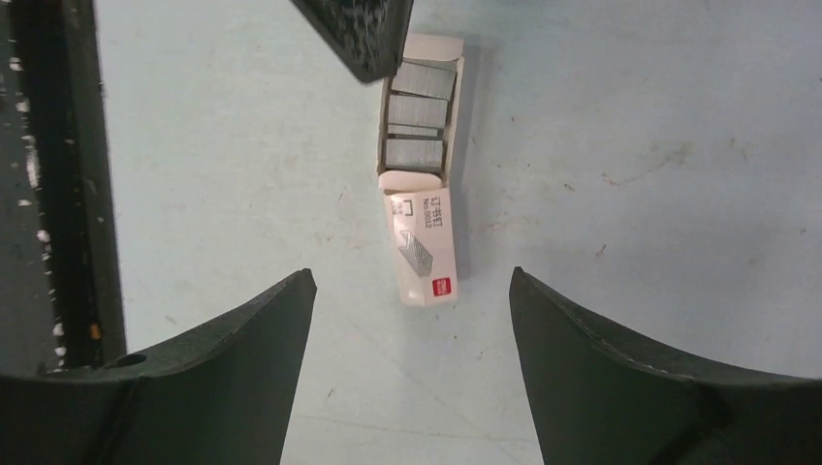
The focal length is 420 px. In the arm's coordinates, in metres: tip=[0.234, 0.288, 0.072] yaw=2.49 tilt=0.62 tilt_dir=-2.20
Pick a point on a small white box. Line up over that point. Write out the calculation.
Small white box: at (415, 191)
Going straight down, the gripper lands at: (411, 248)
Error right in the image ≈ 0.001 m
Error up in the image ≈ 0.025 m
Image right, in the arm's axes = (cos(yaw), sin(yaw)) = (cos(2.49), sin(2.49)) = (-0.795, 0.606)
Image up, in the arm's axes = (-sin(yaw), cos(yaw)) = (-0.606, -0.795)
Move = error right * image right + error up * image up = 0.001 * (-0.795, 0.606) + 0.025 * (-0.606, -0.795) = (-0.016, -0.019) m
Target = tip + move = (0.234, 0.288) + (-0.016, -0.019) = (0.218, 0.269) m
Distance to move = sqrt((-0.016)^2 + (-0.019)^2) = 0.025 m
Lined up already (within 0.02 m)? 0.025 >= 0.02, so no
